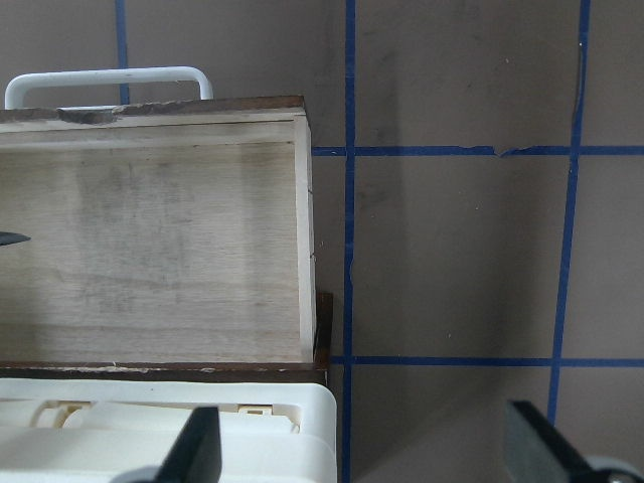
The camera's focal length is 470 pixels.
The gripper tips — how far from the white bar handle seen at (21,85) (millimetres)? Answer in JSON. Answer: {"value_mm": 375}
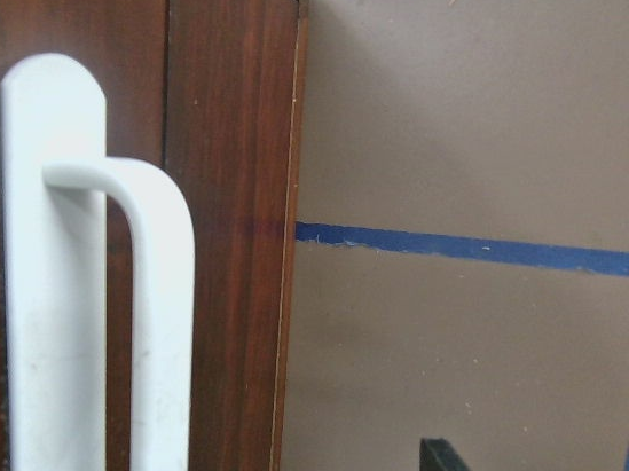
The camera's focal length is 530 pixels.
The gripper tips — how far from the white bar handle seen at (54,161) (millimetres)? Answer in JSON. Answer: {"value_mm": 110}
